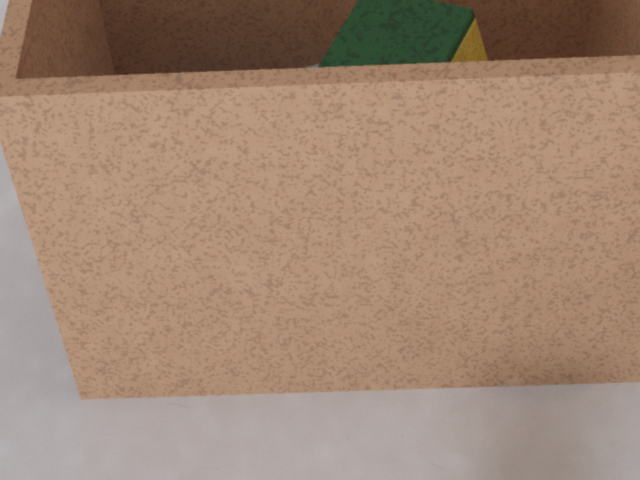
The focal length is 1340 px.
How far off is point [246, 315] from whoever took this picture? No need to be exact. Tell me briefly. 67 centimeters.
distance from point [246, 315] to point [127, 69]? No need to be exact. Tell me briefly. Around 20 centimeters.
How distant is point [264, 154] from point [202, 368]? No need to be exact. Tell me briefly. Estimated: 16 centimeters.
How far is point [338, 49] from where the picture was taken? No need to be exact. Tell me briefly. Its depth is about 67 centimeters.
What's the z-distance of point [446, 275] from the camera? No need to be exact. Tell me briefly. Roughly 64 centimeters from the viewpoint.
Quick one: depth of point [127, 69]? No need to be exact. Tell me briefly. I'd estimate 79 centimeters.
